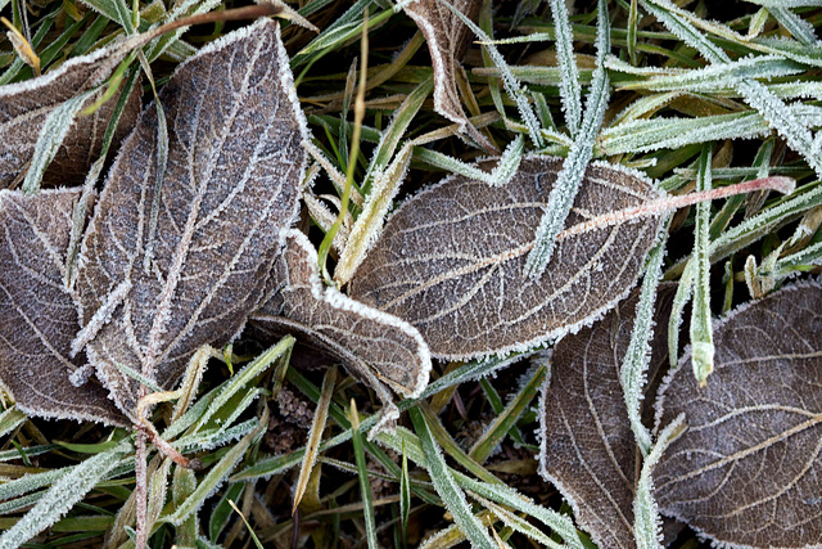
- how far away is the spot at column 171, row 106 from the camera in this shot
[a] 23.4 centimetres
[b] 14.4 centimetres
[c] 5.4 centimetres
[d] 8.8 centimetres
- a
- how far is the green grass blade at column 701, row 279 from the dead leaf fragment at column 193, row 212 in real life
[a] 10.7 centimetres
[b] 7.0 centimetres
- a
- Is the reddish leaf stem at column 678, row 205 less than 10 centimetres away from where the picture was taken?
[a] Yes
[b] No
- b
